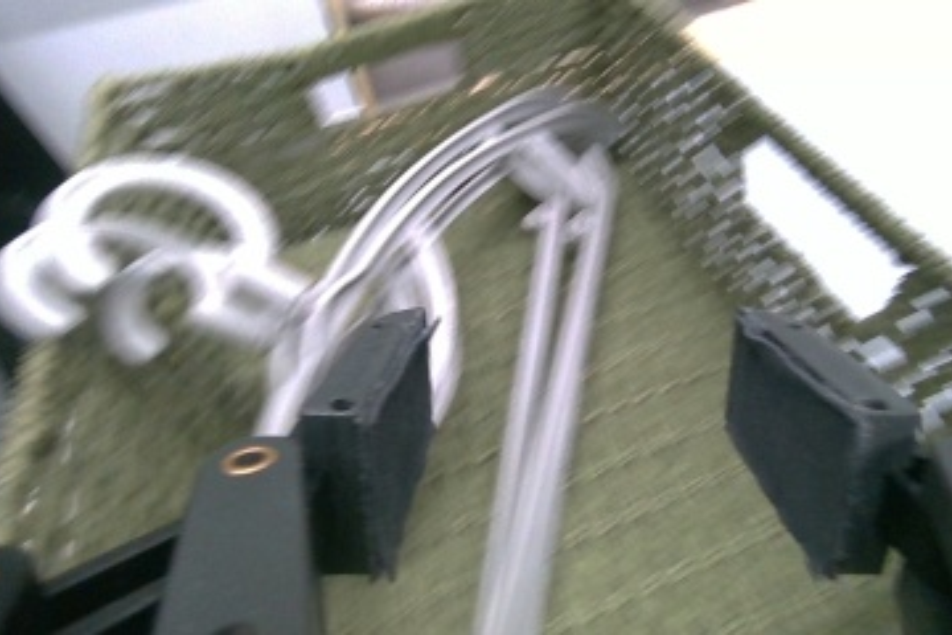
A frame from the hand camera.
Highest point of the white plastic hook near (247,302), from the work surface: 10.0 centimeters
